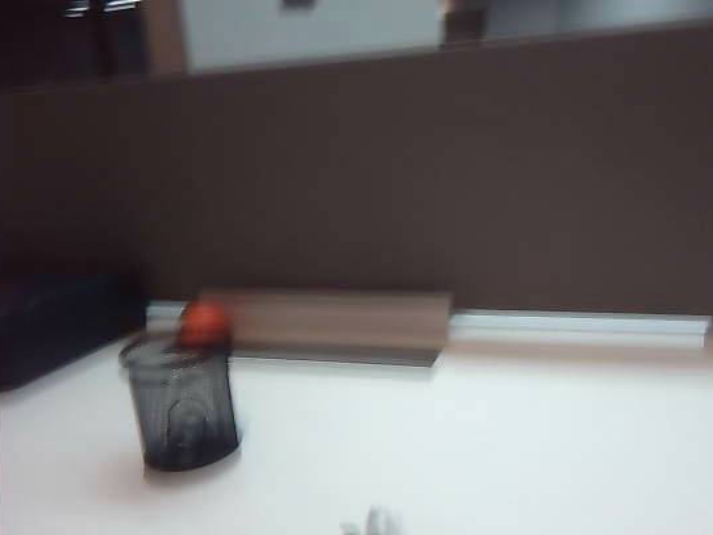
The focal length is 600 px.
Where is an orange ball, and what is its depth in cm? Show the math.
Pixel: (204, 322)
Opposite edges: (180, 322), (230, 322)
Size in the image = 230 − 180 = 50 px
True size ≈ 6.3 cm
Distance = focal length × true size / size in the image = 600 × 6.3 / 50 = 75.6 cm
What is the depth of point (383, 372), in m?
0.666
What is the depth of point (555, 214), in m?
0.711
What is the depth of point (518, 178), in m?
0.706
